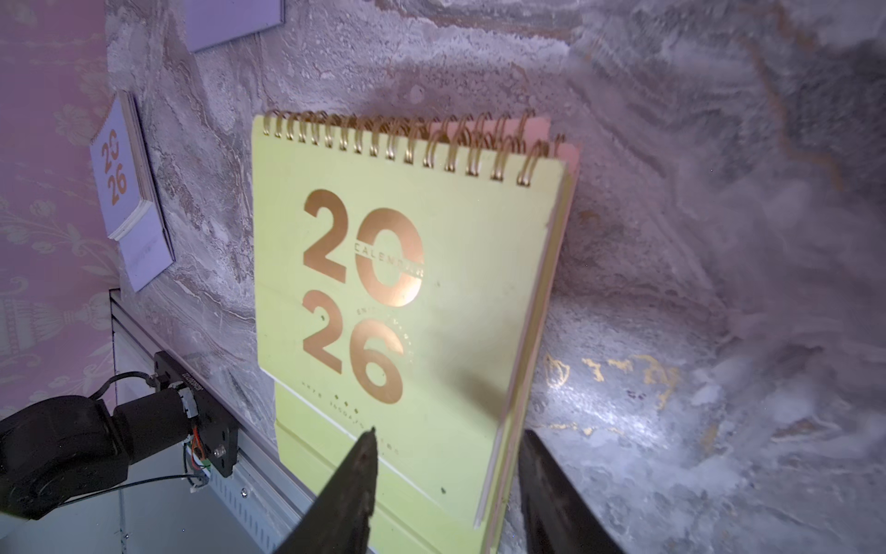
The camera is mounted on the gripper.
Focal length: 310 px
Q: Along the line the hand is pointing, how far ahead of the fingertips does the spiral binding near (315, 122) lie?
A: Looks like 85 mm.
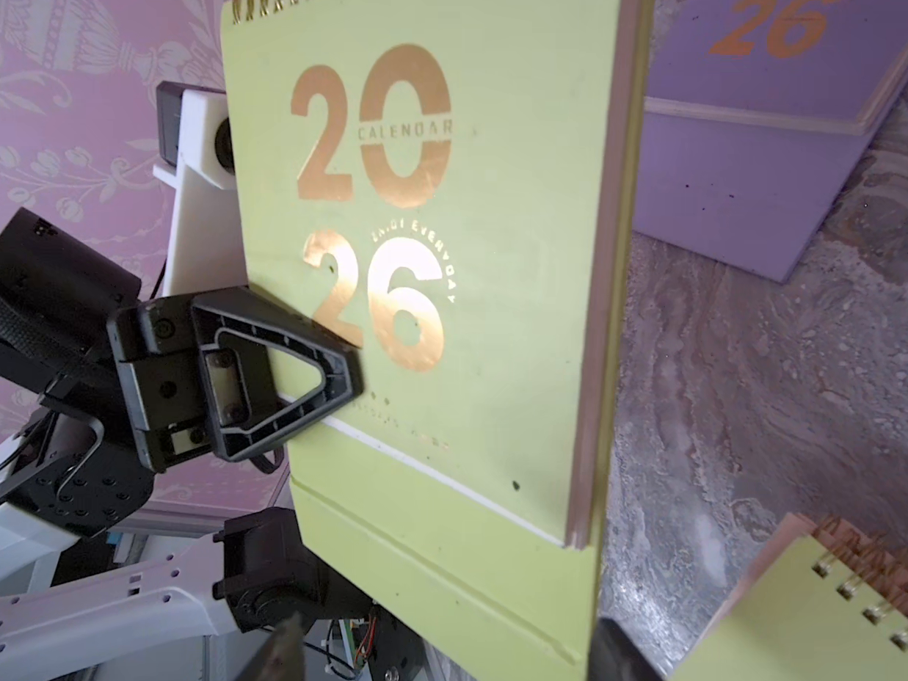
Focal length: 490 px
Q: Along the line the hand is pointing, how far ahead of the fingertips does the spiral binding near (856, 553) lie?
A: Looks like 75 mm.
